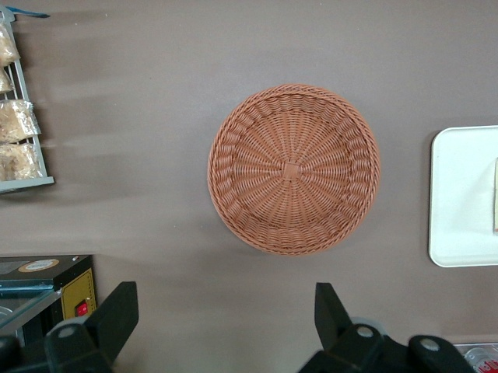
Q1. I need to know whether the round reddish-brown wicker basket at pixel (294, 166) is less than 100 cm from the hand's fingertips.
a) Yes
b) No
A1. a

